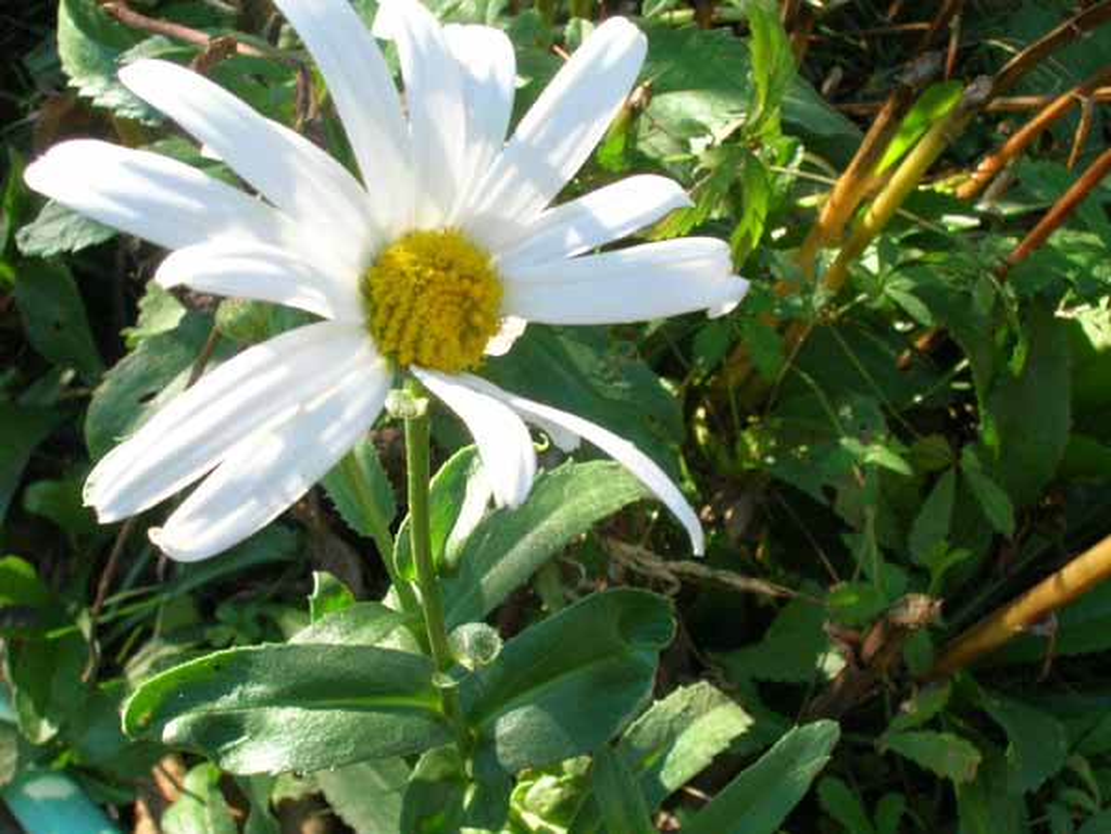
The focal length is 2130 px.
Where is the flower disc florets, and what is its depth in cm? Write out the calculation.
Position in the image: (432, 301)
Edges: (410, 232), (456, 371)
Size in the image = sqrt((456 - 410)^2 + (371 - 232)^2) = 146 px
Physical size: about 2.1 cm
Distance from the camera = focal length * physical size / size in the image = 2130 * 2.1 / 146 = 30.6 cm
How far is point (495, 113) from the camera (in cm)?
31.7
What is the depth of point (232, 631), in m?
0.460
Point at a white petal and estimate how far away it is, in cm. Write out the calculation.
Position in the image: (223, 416)
Edges: (86, 501), (363, 330)
Size in the image = sqrt((363 - 86)^2 + (501 - 330)^2) = 326 px
Physical size: about 4.2 cm
Distance from the camera = focal length * physical size / size in the image = 2130 * 4.2 / 326 = 27.4 cm
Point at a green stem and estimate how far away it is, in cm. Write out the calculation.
Position in the image: (424, 549)
Edges: (410, 379), (461, 749)
Size in the image = sqrt((461 - 410)^2 + (749 - 379)^2) = 373 px
Physical size: about 5.5 cm
Distance from the camera = focal length * physical size / size in the image = 2130 * 5.5 / 373 = 31.4 cm
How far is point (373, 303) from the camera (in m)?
0.301
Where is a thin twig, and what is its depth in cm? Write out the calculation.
Position in the image: (691, 571)
Edges: (606, 547), (819, 601)
Size in the image = sqrt((819 - 606)^2 + (601 - 547)^2) = 220 px
Physical size: about 4.4 cm
Distance from the camera = focal length * physical size / size in the image = 2130 * 4.4 / 220 = 42.6 cm
